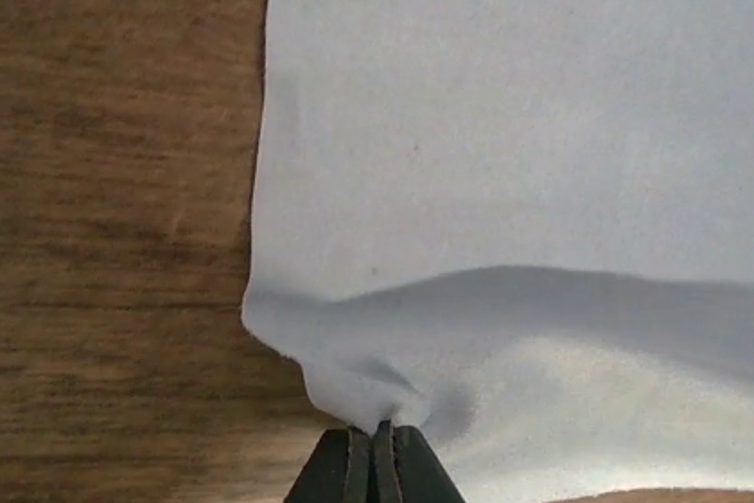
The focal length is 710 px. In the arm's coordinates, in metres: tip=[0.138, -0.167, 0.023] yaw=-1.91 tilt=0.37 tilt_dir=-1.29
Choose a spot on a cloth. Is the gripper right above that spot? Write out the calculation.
Cloth: at (598, 128)
Going straight down, the gripper lands at: (344, 418)
Offset right in the picture: about 0.045 m
Offset up in the picture: about 0.043 m
Picture right, in the arm's axes = (cos(yaw), sin(yaw)) = (cos(-1.91), sin(-1.91)) = (-0.333, -0.943)
Picture up, in the arm's axes = (-sin(yaw), cos(yaw)) = (0.943, -0.333)
Move = offset right * picture right + offset up * picture up = 0.045 * (-0.333, -0.943) + 0.043 * (0.943, -0.333) = (0.026, -0.057) m
Goal = tip + move = (0.138, -0.167) + (0.026, -0.057) = (0.164, -0.224) m
Length of the move = sqrt(0.026^2 + (-0.057)^2) = 0.063 m
Lined up (within 0.02 m)? 0.063 >= 0.02, so no
